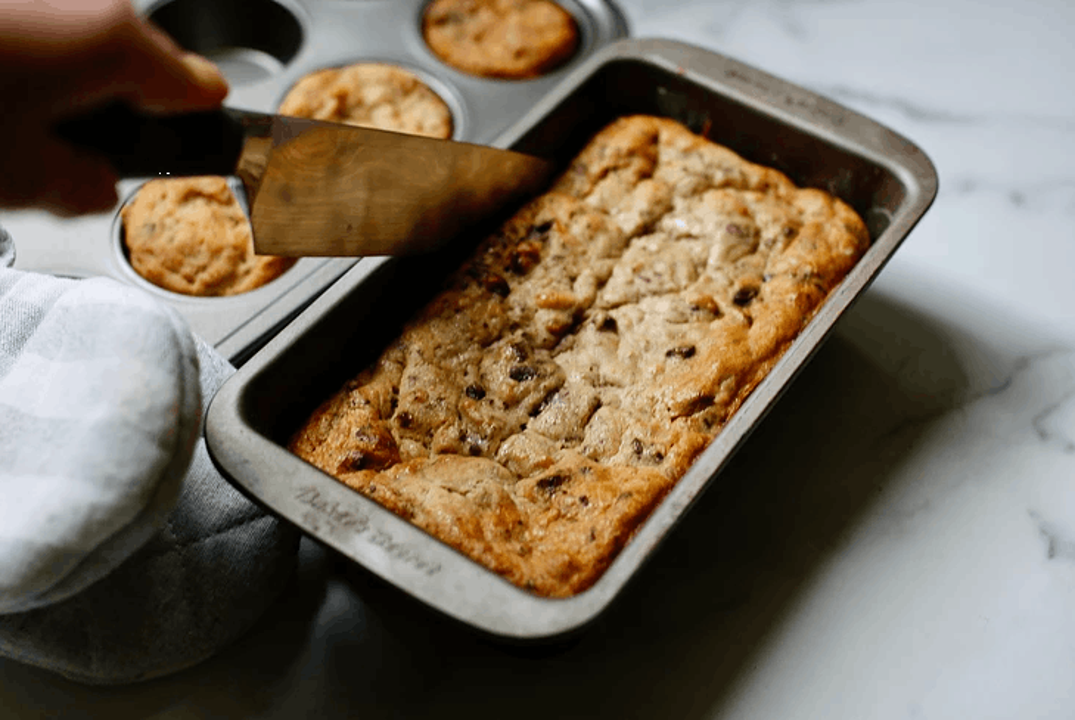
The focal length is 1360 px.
(1) width of the metal loaf pan located at [407, 282]?
Solution: about 12.9 centimetres
(2) Checking: how far is the metal loaf pan located at [407, 282] from my camera right now?
Solution: about 45.5 centimetres
